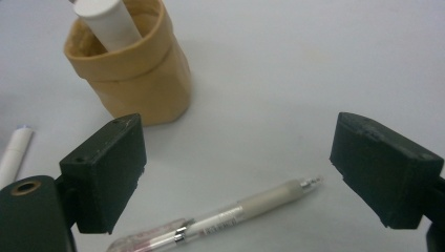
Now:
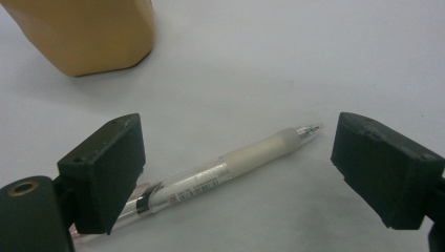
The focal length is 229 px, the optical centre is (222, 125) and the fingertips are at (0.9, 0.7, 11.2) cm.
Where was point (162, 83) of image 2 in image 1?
[195, 135]
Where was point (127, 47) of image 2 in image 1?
[170, 109]
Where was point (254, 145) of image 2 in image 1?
[265, 192]
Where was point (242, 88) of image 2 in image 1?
[259, 142]
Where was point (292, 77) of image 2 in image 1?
[301, 132]
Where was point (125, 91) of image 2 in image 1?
[167, 142]
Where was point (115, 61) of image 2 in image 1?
[161, 118]
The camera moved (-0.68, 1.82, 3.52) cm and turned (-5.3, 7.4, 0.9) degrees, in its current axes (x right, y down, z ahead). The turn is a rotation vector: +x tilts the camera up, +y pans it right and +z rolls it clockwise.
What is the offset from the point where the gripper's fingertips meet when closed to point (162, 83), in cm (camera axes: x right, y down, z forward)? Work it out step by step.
Match in image 1: (195, 135)
Lens distortion: small
Without the rotation = (195, 135) rotated by (5.3, -7.4, -0.9) degrees = (164, 114)
Shift in y = 114 - 83 = 31 px
Pixels from centre = 114 - 125 = -11 px
Depth = (focal length * move down - pixels from centre * move ahead) / shift = (229 * 1.82 - (-11) * 3.52) / 31 = (416.78 - (-38.72)) / 31 = 455.5 / 31 = 14.7 cm
Right of the camera = (x - centre x) * depth / focal length = (162 - 222) * 14.7 / 229 = -3.9 cm
Down from the camera = (y - centre y) * depth / focal length = (83 - 125) * 14.7 / 229 = -2.7 cm
From the fingertips = (right, down, depth) - fingertips = (-3.9, -2.7, 14.7) - (0.9, 0.7, 11.2) = (-4.8, -3.4, 3.5) cm
If I closed now, would that point be between the fingertips? no
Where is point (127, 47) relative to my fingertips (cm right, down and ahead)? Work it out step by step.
Match in image 1: (170, 109)
Lens distortion: small
Without the rotation = (170, 109) rotated by (5.3, -7.4, -0.9) degrees = (137, 88)
Shift in y = 88 - 47 = 41 px
Pixels from centre = 88 - 125 = -37 px
Depth = (focal length * move down - pixels from centre * move ahead) / shift = (229 * 1.82 - (-37) * 3.52) / 41 = (416.78 - (-130.24)) / 41 = 547.02 / 41 = 13.3 cm
Right of the camera = (x - centre x) * depth / focal length = (127 - 222) * 13.3 / 229 = -5.5 cm
Down from the camera = (y - centre y) * depth / focal length = (47 - 125) * 13.3 / 229 = -4.5 cm
From the fingertips = (right, down, depth) - fingertips = (-5.5, -4.5, 13.3) - (0.9, 0.7, 11.2) = (-6.4, -5.2, 2.1) cm
If I closed now, would that point be between the fingertips? no
